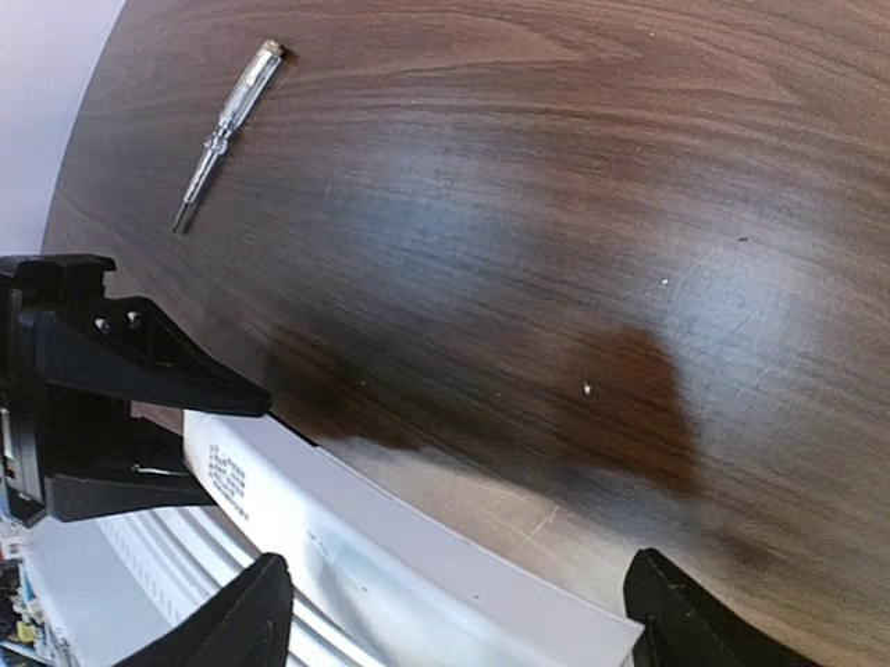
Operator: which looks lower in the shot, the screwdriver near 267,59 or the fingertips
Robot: The fingertips are lower in the shot.
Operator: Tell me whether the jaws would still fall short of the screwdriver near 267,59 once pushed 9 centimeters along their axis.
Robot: Yes
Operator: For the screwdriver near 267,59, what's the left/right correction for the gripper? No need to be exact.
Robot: Maybe 0.11 meters to the left.
